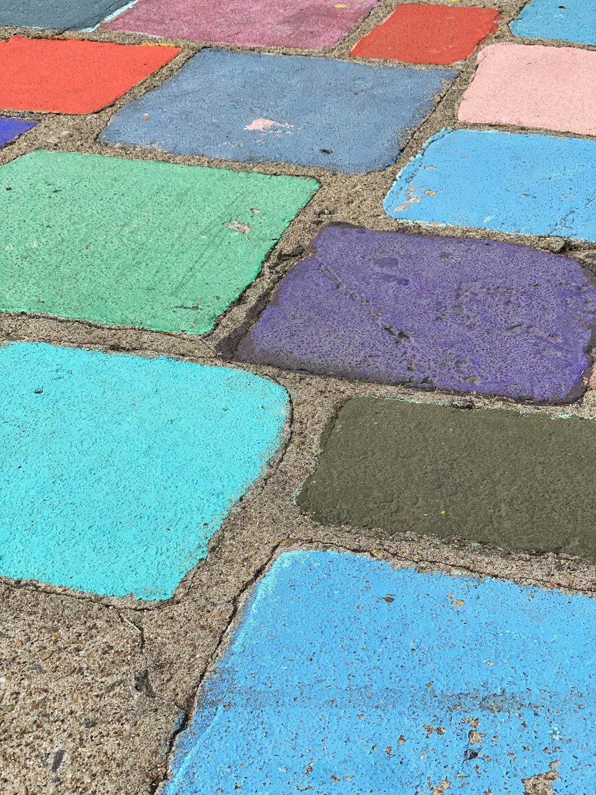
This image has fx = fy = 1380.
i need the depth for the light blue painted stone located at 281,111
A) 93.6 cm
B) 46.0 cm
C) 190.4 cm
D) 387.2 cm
C) 190.4 cm
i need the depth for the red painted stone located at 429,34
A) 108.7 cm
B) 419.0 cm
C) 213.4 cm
C) 213.4 cm
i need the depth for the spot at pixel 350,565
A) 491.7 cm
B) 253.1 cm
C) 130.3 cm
C) 130.3 cm
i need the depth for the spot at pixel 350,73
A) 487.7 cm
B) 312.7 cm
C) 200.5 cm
C) 200.5 cm
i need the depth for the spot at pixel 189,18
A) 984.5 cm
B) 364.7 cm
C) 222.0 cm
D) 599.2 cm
C) 222.0 cm
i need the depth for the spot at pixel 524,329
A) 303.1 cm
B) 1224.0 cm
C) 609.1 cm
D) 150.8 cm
D) 150.8 cm
